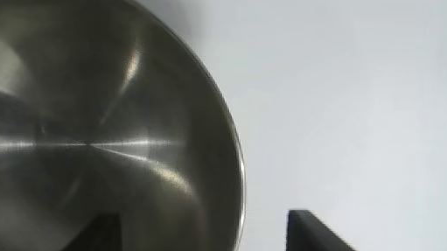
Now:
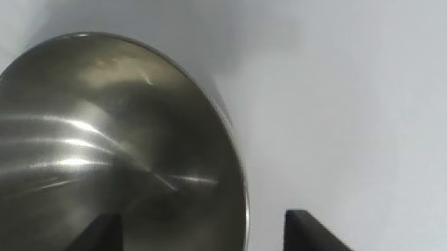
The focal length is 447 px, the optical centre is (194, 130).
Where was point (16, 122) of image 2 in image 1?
out of view
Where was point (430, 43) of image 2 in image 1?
out of view
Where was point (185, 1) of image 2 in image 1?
out of view
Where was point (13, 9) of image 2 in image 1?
out of view
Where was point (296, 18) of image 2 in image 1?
out of view
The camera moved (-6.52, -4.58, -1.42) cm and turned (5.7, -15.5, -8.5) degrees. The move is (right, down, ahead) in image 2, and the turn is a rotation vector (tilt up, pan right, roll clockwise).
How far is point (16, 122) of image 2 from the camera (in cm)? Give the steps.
Same point in image 1: out of view, so can't triangulate
Depth ≈ 31.5 cm
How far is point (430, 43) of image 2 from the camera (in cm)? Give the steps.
Same point in image 1: out of view, so can't triangulate
Depth ≈ 29.8 cm
